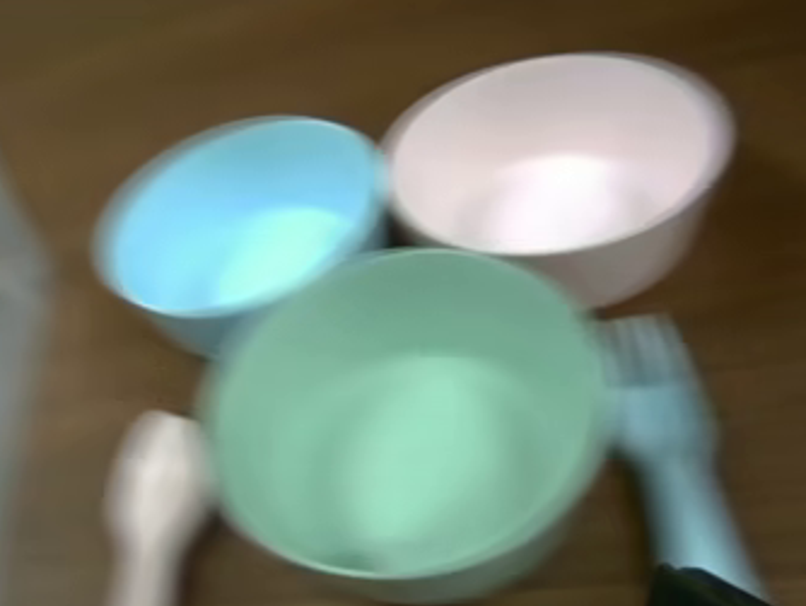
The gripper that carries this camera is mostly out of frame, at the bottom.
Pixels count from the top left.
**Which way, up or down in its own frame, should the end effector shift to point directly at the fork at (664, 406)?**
down

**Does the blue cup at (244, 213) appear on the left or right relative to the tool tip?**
left

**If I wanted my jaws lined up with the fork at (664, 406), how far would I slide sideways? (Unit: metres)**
right 0.118 metres

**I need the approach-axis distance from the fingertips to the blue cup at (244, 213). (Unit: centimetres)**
29.5 centimetres

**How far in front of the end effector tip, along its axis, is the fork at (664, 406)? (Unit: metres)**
0.142 metres

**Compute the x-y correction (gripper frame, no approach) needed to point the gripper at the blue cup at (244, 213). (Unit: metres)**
left 0.024 metres and down 0.044 metres

